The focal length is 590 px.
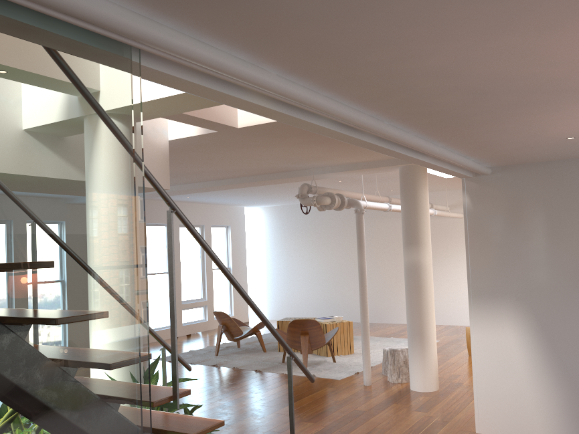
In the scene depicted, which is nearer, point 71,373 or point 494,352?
point 71,373

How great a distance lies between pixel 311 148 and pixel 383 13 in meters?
4.29

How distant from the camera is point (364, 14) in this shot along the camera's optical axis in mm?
1702

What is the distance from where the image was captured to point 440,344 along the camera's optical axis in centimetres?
1002

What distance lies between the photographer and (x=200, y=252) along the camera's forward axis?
13.1 metres

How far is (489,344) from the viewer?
5247 mm

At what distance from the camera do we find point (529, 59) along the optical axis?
220cm

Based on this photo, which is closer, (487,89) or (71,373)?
(71,373)

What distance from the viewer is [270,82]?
2148mm

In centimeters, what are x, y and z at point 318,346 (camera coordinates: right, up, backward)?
(41, -184, -839)

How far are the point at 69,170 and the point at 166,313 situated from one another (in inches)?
430

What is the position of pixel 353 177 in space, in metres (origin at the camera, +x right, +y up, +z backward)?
(1.01, 0.62, -9.43)

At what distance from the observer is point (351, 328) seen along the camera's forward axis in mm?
9432

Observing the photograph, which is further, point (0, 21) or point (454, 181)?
point (454, 181)

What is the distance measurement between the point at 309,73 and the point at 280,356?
7.71 m

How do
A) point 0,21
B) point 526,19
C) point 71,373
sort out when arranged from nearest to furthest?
point 0,21 → point 71,373 → point 526,19

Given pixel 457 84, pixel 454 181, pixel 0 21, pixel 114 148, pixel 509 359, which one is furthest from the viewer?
pixel 454 181

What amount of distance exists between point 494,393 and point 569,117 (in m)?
2.86

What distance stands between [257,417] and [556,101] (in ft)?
14.3

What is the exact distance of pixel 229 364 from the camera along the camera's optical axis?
29.4ft

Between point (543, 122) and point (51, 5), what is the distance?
2.82 m

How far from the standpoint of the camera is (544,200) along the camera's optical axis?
16.6ft

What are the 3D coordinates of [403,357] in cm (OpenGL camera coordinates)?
(140, -173, -732)
